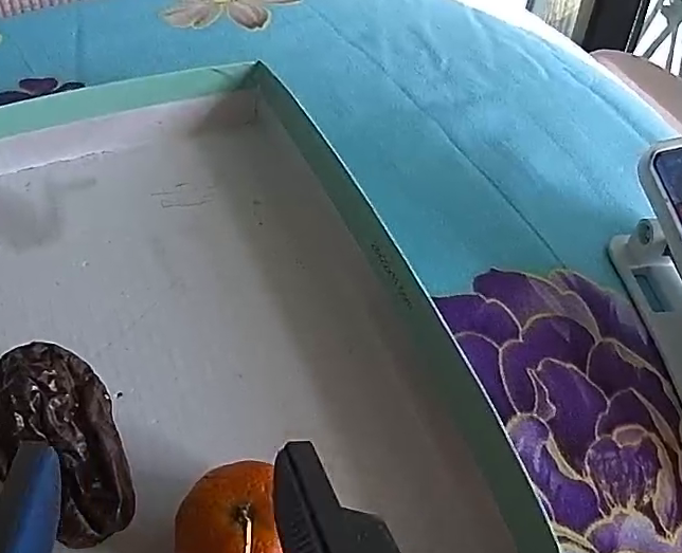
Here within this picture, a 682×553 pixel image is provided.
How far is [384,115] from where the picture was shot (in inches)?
11.62

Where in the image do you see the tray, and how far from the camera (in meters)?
[377,244], 0.210 meters

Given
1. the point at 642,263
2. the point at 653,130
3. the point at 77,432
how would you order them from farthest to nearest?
the point at 653,130, the point at 642,263, the point at 77,432

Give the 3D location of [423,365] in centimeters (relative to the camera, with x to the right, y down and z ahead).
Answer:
(2.6, 2.6, 19.6)

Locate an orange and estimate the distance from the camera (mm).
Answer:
(231,535), 136 mm

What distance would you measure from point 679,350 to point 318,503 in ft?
0.63

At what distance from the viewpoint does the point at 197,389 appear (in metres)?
0.19

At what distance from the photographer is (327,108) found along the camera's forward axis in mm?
294

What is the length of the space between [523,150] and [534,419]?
5.45 inches

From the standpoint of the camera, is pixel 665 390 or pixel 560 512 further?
pixel 665 390

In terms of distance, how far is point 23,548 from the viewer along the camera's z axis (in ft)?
0.26

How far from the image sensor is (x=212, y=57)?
31.3cm

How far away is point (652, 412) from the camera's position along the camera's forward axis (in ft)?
0.68

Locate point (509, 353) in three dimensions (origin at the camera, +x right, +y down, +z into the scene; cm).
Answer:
(5.8, 2.5, 21.4)

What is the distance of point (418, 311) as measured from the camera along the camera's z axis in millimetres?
194

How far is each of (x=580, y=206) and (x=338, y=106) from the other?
11.9cm

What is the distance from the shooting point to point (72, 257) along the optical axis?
0.21 metres

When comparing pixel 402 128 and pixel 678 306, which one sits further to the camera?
pixel 402 128

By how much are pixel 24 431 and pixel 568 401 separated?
6.54 inches
